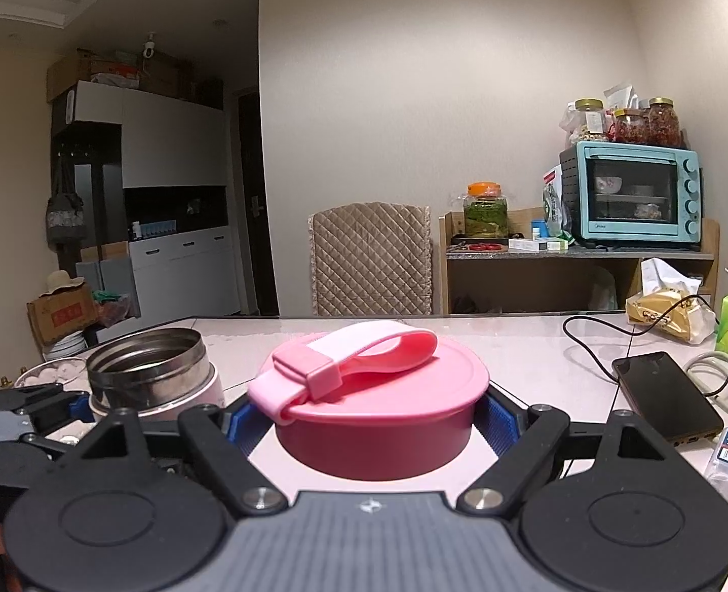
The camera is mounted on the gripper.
Input: Using depth, how far is the pink cap seen at (376, 404) from point (167, 102)? Give it in meters. Format: JSON
Output: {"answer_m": 2.962}
Input: Tell me the distance between point (640, 153) and point (68, 206). Give it in meters. Format: JSON
Output: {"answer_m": 2.806}
Input: Need depth of the pink cap seen at (376, 404) from the camera. Give it in meters. Format: JSON
Output: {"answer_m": 0.108}
